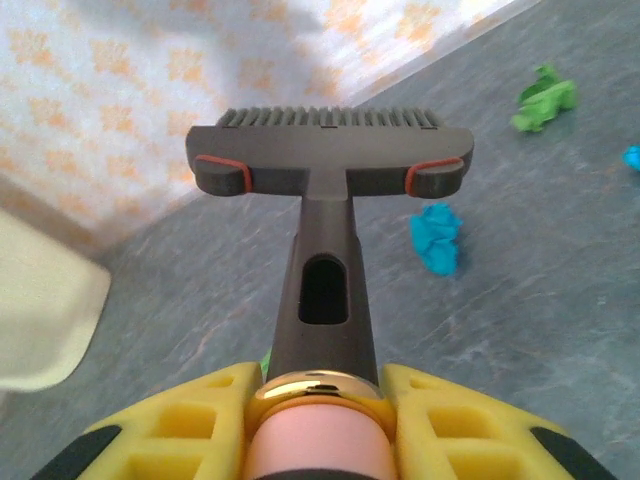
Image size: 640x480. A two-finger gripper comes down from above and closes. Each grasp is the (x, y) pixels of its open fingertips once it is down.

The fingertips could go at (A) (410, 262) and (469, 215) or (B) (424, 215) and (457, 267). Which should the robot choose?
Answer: A

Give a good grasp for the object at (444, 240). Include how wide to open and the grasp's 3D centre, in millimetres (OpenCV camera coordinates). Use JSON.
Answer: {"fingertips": [[408, 240], [475, 232]], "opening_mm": 62, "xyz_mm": [105, 0, 354]}

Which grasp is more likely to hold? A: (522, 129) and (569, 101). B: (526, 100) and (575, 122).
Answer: B

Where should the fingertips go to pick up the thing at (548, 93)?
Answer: [[519, 99], [568, 132]]

